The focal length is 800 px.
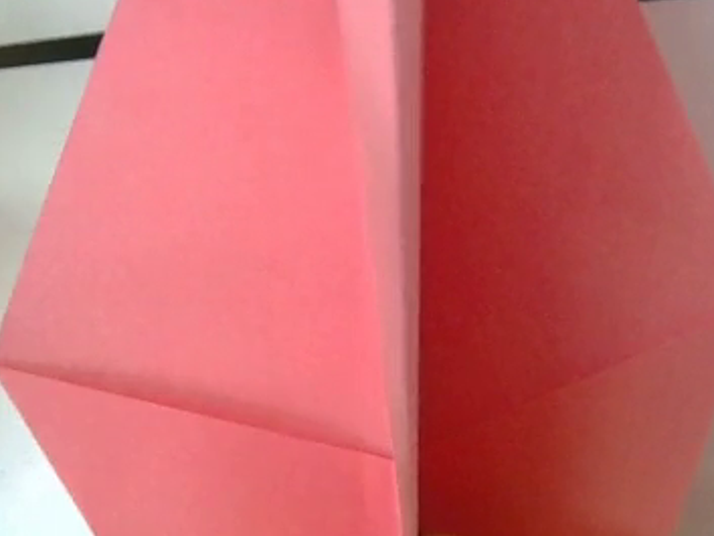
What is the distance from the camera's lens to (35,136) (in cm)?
13.7

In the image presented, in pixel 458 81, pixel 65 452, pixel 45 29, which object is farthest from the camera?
pixel 45 29

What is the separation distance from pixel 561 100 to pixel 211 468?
0.191ft

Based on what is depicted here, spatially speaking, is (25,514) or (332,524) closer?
(332,524)

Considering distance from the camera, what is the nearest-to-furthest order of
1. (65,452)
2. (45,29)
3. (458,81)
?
(458,81) → (65,452) → (45,29)

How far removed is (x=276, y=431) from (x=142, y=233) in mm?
29

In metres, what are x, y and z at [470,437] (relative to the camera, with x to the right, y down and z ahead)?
(0.012, 0.018, 0.083)

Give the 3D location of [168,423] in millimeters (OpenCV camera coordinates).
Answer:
(-22, 19, 96)

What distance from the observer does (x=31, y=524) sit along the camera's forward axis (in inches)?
5.85

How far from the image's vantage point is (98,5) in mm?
127

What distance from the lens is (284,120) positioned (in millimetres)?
90

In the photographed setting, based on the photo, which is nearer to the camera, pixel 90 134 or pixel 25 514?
pixel 90 134

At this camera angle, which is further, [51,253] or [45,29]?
[45,29]

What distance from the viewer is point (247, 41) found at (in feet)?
0.300

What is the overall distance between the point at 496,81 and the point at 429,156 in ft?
0.034

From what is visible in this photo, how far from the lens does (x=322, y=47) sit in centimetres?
8.8

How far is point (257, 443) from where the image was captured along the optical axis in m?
0.092

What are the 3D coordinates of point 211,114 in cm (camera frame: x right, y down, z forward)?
(-1.7, -1.8, 9.3)

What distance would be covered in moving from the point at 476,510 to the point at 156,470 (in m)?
0.041

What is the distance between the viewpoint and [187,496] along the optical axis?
0.100 m

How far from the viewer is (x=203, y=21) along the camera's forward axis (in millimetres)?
94

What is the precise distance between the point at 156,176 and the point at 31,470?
0.078 metres
